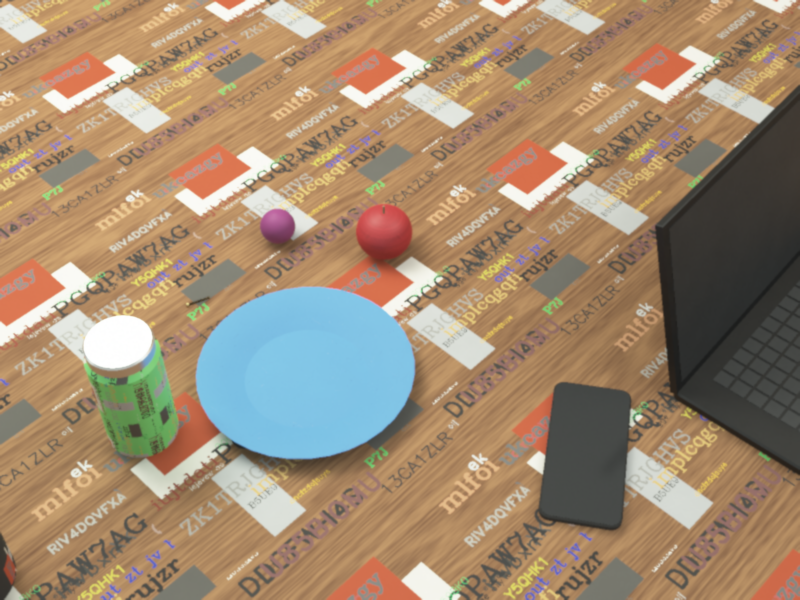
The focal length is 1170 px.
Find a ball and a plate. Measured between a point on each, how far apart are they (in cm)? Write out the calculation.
Ball: pixel (277, 226), depth ≈ 129.9 cm
Plate: pixel (305, 372), depth ≈ 120.0 cm
Gap in the image plane ≈ 16.1 cm
Depth gap = 129.9 - 120.0 = 9.9 cm
Total distance = √(gap in the image plane² + depth gap²) = √(16.1² + 9.9²) = 18.9 cm
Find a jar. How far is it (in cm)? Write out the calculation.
Pixel: (130, 386)
Edges: (95, 398), (166, 375)
Size in the image = √((166 - 95)² + (398 - 375)²) = 75 px
True size ≈ 6.7 cm
Distance from the camera = focal length × true size / size in the image = 1170 × 6.7 / 75 = 104.5 cm
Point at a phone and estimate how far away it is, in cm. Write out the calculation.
Pixel: (586, 456)
Edges: (546, 450), (626, 461)
Size in the image = √((626 - 546)² + (461 - 450)²) = 81 px
True size ≈ 7.6 cm
Distance from the camera = focal length × true size / size in the image = 1170 × 7.6 / 81 = 109.8 cm
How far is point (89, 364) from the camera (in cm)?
104.2
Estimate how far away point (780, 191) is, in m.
1.206
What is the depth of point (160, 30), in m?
1.601
